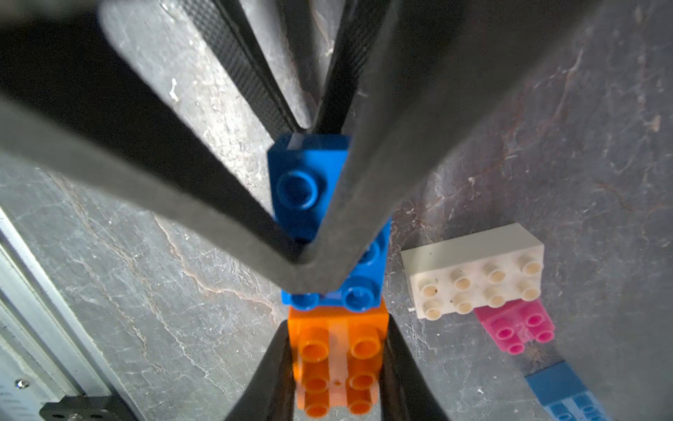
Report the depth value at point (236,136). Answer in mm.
approximately 111 mm
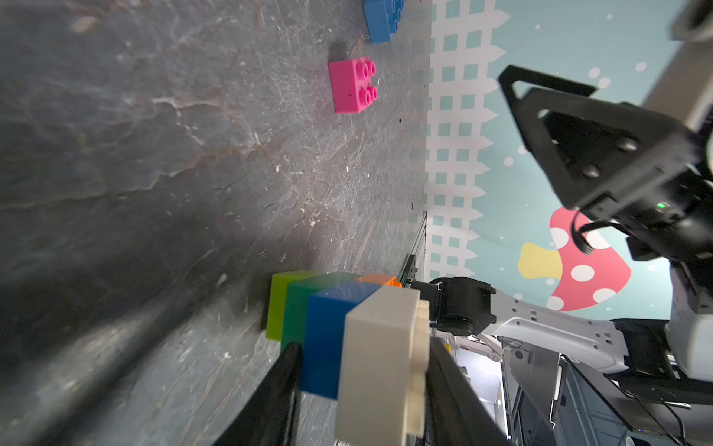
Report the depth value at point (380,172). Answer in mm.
approximately 302 mm
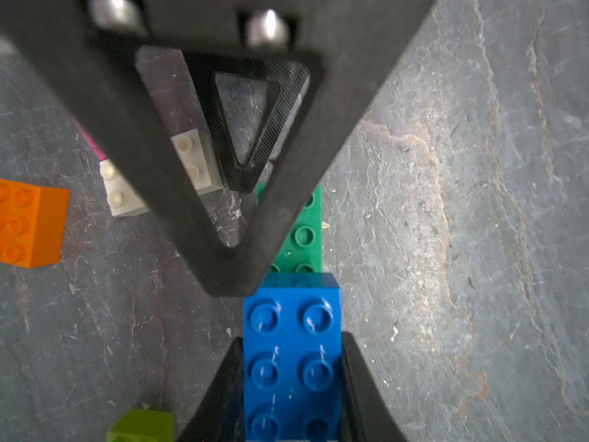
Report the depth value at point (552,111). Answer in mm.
approximately 144 mm
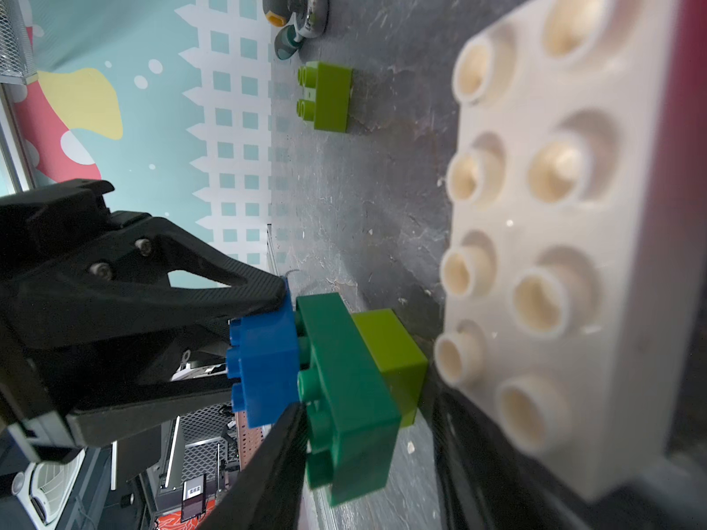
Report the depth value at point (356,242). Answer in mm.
approximately 165 mm
